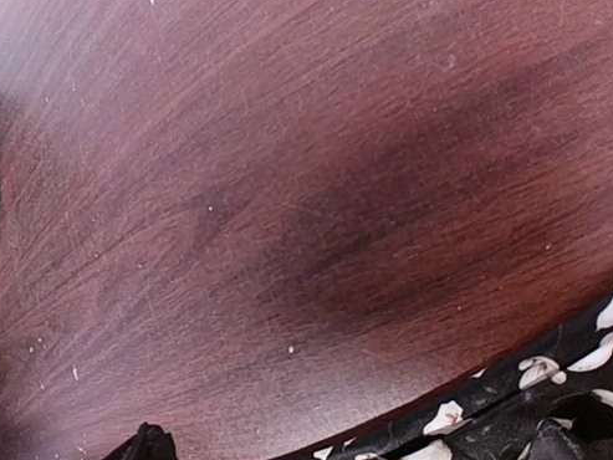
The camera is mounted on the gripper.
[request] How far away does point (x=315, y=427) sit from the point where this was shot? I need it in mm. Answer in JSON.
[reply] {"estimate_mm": 125}
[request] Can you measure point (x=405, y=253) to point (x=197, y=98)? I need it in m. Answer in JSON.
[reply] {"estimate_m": 0.095}
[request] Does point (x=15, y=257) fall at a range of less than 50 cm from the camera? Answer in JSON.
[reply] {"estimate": true}
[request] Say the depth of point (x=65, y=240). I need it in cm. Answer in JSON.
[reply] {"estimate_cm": 20.2}
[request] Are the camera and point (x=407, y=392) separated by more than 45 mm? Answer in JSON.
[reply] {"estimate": true}
